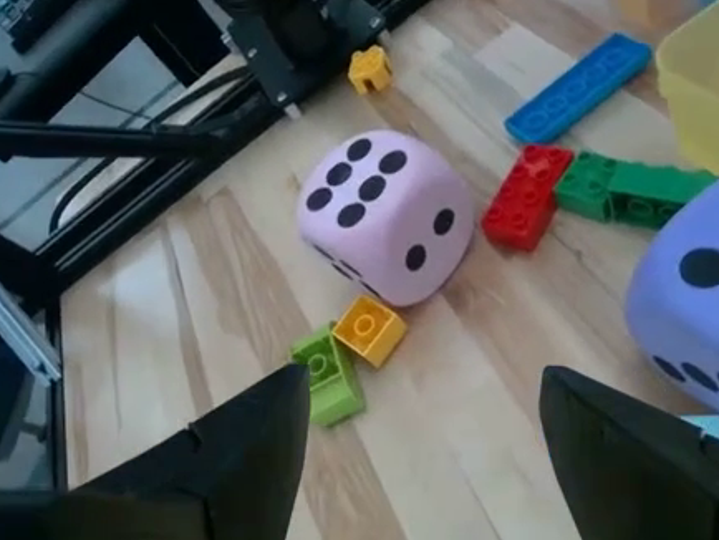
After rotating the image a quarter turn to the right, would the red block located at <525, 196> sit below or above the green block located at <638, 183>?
above
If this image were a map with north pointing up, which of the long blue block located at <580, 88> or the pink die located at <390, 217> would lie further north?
the long blue block
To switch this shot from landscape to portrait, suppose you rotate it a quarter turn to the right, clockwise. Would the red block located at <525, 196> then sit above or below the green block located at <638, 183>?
above
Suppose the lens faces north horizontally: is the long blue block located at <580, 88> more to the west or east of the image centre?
east
